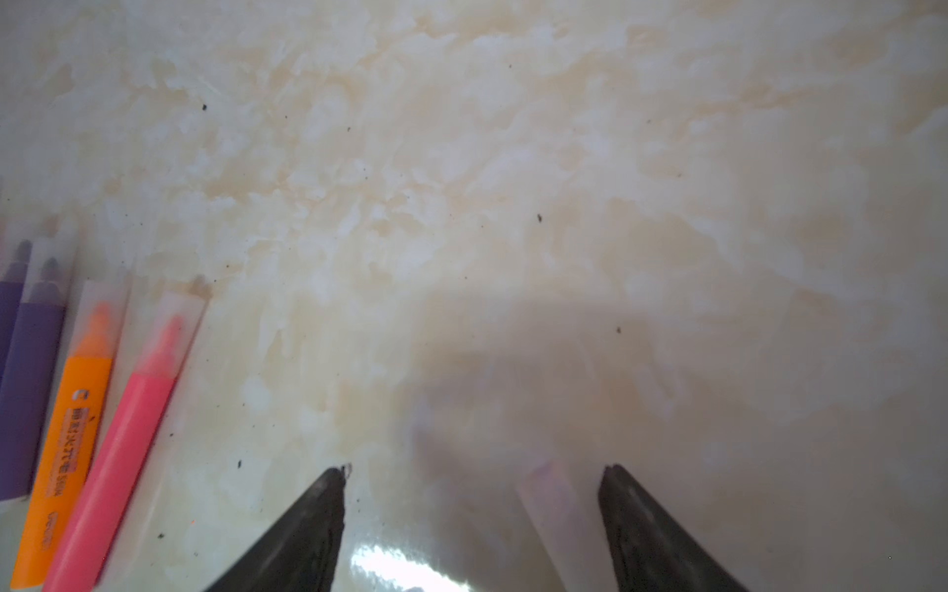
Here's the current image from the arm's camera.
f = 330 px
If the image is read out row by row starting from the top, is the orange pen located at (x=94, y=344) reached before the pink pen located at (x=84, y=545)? yes
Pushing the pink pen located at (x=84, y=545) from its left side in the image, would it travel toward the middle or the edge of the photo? the middle
